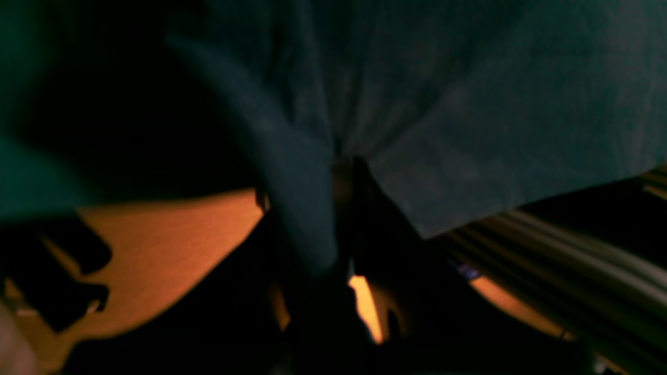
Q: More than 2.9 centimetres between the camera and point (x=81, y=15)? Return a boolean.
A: true
